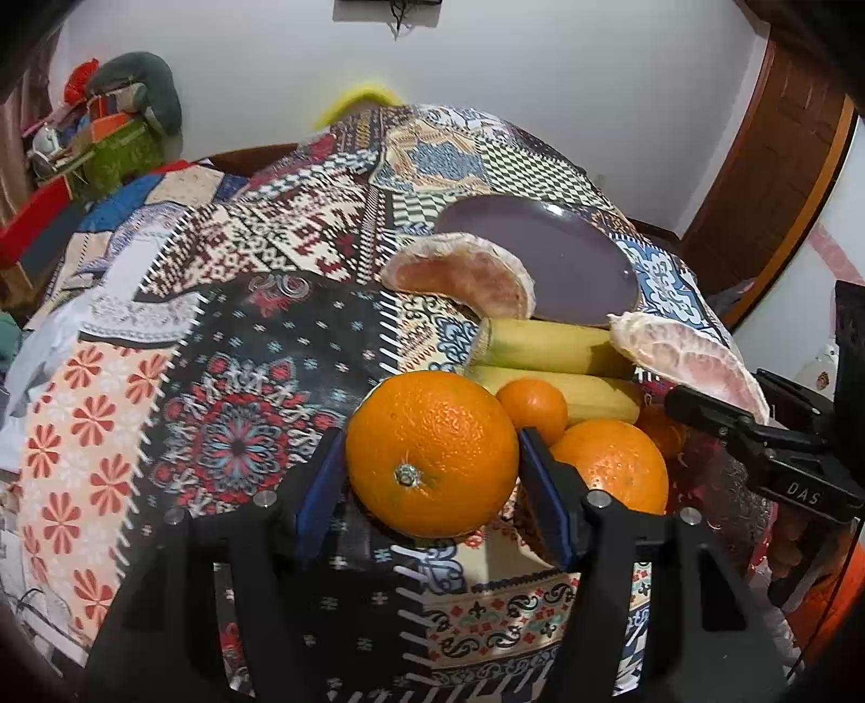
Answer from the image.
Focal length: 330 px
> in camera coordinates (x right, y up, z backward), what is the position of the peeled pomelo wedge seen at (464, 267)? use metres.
0.020, 0.054, -0.214
